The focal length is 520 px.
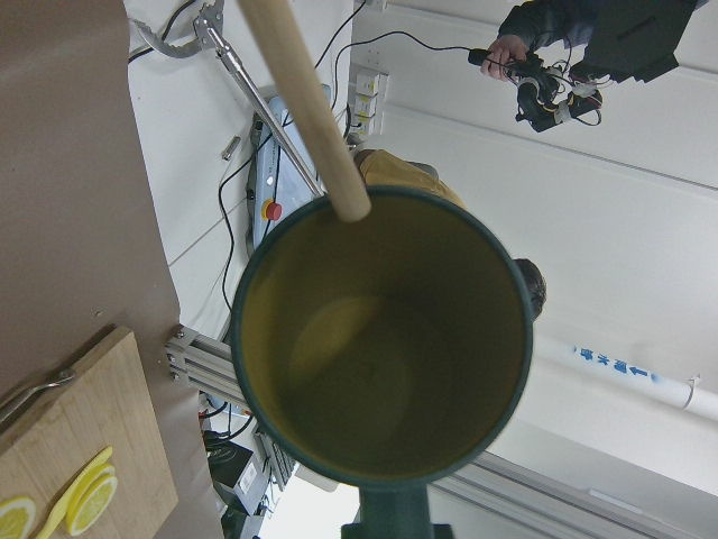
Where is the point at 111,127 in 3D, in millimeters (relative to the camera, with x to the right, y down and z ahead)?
(-191, -112, 402)

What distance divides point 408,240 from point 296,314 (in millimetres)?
51

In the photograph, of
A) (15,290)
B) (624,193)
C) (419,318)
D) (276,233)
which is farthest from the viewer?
(624,193)

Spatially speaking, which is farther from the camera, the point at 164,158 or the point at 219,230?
the point at 219,230

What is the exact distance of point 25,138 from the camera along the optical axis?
1.104 ft

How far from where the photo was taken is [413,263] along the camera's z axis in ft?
0.580

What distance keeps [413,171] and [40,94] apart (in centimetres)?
131.9

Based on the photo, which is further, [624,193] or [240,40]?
[624,193]

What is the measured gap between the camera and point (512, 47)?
1.113 meters

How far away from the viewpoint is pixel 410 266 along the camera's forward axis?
0.588ft

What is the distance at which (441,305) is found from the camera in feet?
0.607

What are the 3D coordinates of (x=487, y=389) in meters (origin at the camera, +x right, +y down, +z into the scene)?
(0.039, 0.035, 0.159)

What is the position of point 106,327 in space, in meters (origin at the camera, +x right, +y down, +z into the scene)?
(-0.227, 0.049, 0.468)

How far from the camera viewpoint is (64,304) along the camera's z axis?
0.413 metres

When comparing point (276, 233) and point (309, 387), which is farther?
point (309, 387)

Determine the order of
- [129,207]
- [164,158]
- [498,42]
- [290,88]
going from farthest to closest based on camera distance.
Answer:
[498,42] → [164,158] → [129,207] → [290,88]

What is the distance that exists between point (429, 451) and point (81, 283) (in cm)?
36.3

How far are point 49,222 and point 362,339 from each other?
0.951 ft

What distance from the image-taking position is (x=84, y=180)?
39.3 centimetres

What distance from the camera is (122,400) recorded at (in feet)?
1.638

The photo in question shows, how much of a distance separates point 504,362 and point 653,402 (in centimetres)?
272.7

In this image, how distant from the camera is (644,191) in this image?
223.7 cm

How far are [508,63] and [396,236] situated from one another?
3.394 feet
